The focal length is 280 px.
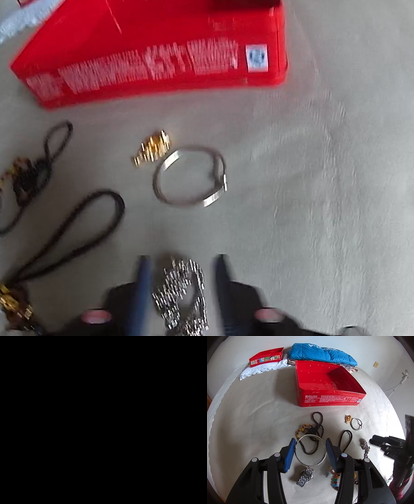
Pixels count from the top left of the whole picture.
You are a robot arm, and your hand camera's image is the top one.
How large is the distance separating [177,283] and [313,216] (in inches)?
3.43

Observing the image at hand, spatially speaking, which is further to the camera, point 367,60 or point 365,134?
point 367,60

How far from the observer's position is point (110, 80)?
0.222 metres

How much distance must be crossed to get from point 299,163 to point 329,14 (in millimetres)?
200

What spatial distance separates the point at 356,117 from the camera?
7.23 inches

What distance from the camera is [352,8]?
257 mm

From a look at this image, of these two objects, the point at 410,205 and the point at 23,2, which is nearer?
the point at 410,205

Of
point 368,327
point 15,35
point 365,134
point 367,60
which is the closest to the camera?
point 368,327

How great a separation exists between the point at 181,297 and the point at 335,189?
0.111 metres

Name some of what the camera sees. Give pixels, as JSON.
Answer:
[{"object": "loose chain", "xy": [182, 305]}]

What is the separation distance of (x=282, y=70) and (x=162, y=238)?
14.9 centimetres

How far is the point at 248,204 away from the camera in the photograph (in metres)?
0.167

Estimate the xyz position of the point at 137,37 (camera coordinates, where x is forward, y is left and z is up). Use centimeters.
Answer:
(18.1, 4.7, 9.4)

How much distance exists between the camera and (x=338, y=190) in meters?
0.160

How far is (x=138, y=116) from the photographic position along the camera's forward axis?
223 mm

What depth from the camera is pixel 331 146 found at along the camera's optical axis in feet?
0.577

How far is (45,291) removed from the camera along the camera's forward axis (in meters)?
0.160

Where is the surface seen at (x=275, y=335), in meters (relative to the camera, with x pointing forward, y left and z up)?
(0.064, -0.019, -0.043)
